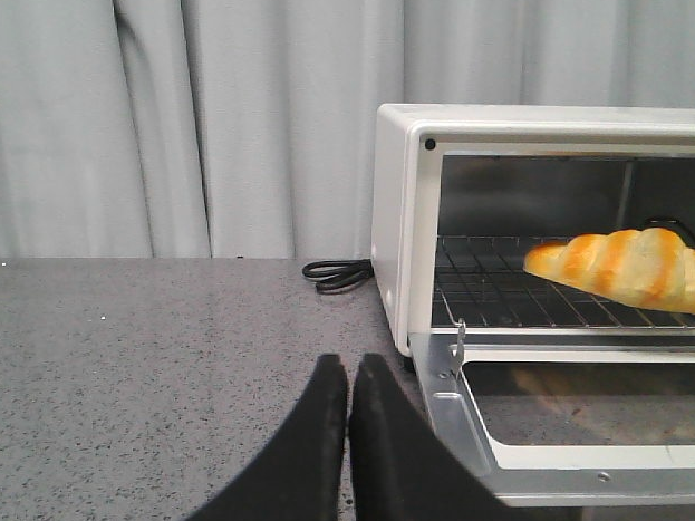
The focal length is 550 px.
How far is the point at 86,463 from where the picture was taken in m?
0.35

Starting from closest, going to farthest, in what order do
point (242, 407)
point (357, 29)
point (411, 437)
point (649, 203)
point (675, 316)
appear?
point (411, 437)
point (242, 407)
point (675, 316)
point (649, 203)
point (357, 29)

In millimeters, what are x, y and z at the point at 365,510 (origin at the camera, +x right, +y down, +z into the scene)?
(3, 37, 84)

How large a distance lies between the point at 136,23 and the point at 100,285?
29.4 centimetres

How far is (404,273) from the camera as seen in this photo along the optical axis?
15.91 inches

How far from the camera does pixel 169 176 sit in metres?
0.67

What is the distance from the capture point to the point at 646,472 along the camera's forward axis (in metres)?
0.30

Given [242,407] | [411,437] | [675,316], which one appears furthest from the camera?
[675,316]

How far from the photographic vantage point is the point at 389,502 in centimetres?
6.6

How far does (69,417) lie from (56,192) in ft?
1.24

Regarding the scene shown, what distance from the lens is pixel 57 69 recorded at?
623 mm

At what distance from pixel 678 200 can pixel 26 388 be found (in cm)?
59.1

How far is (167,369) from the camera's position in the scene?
1.485 ft

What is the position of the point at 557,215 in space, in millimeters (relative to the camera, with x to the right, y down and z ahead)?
(224, -48, 587)

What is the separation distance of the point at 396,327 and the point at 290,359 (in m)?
0.10

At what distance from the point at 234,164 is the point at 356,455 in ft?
1.98

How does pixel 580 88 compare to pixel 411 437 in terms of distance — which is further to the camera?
pixel 580 88

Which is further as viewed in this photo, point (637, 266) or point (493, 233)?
point (493, 233)

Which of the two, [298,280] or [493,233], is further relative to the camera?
[298,280]

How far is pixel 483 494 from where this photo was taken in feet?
0.22

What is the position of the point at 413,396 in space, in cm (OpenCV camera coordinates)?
(5.0, 10.3, 42.2)

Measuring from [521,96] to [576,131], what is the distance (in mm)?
359

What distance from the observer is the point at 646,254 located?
38.6 centimetres
